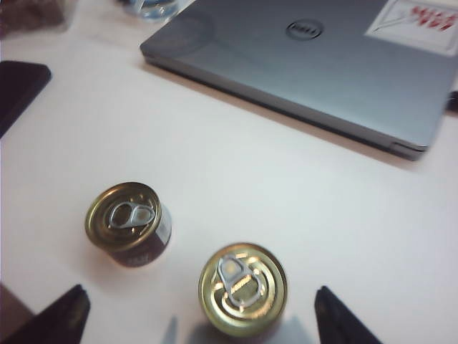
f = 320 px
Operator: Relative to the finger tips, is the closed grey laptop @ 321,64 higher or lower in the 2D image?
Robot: In the 2D image, the closed grey laptop @ 321,64 appears higher than the finger tips.
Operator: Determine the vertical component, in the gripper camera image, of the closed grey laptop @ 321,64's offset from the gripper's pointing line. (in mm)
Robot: In the gripper's own frame, the closed grey laptop @ 321,64's up/down displacement from the approach line is 2 mm up.
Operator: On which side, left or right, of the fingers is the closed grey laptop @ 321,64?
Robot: The closed grey laptop @ 321,64 is positioned to the gripper's right.
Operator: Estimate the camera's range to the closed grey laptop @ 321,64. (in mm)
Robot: In this image, the depth of the closed grey laptop @ 321,64 is roughly 326 mm.
